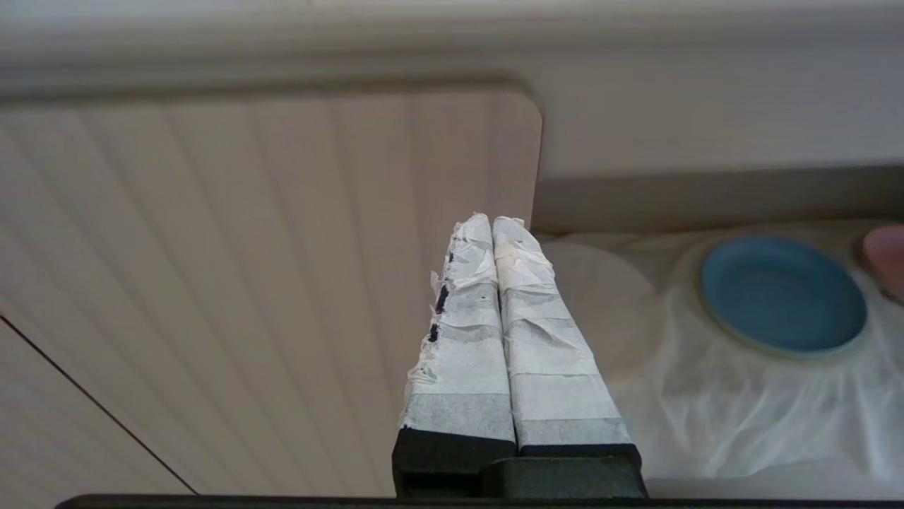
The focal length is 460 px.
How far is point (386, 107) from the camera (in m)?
0.251
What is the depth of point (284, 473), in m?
0.566
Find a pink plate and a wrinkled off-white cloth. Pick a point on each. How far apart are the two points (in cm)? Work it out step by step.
Pink plate: pixel (883, 242), depth ≈ 68.2 cm
Wrinkled off-white cloth: pixel (736, 411), depth ≈ 56.3 cm
Gap in the image plane ≈ 35.8 cm
Depth gap = 68.2 - 56.3 = 11.9 cm
Total distance = √(gap in the image plane² + depth gap²) = √(35.8² + 11.9²) = 37.7 cm
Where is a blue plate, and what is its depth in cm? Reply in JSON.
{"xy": [782, 295], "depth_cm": 62.9}
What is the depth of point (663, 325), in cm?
61.6
